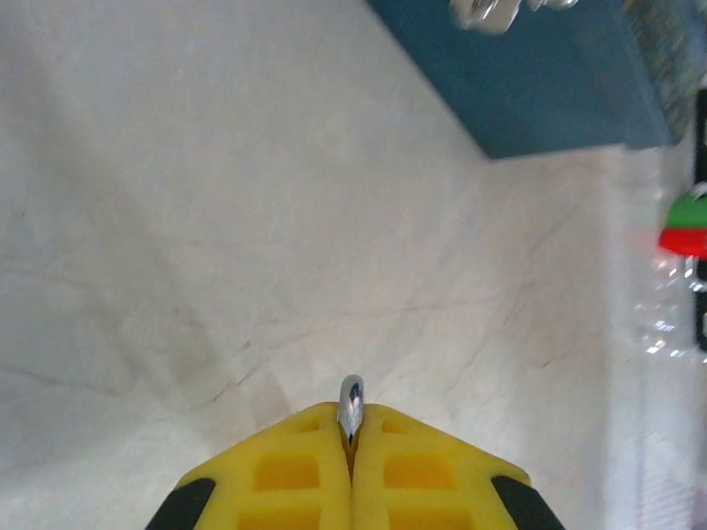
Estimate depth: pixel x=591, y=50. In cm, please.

12.9 cm

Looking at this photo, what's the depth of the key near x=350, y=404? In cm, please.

8.3 cm

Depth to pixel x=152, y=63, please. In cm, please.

11.3 cm

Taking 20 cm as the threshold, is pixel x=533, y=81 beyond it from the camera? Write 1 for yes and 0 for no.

0

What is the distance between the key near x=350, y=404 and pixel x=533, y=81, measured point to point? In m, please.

0.130 m

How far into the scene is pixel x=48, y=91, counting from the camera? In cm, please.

10.0 cm

